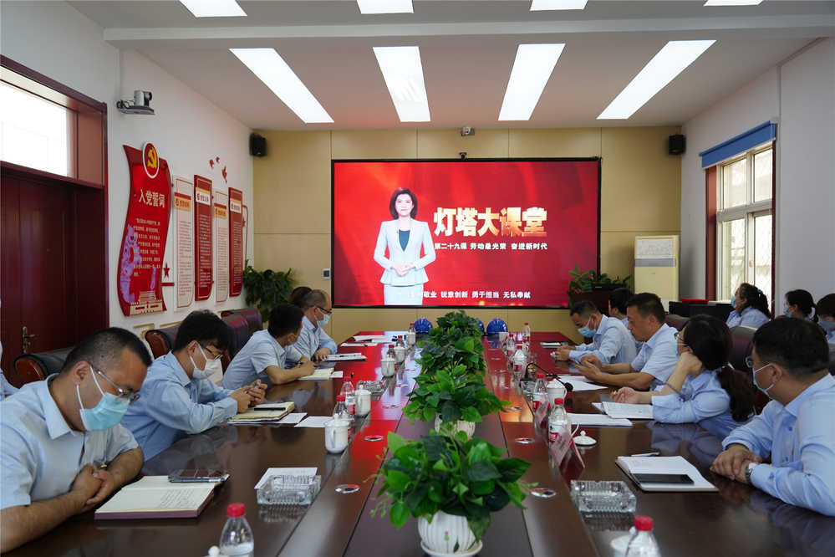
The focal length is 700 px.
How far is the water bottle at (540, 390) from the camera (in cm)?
291.3
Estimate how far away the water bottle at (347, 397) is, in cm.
286.9
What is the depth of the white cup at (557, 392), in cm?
309.6
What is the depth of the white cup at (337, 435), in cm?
235.7
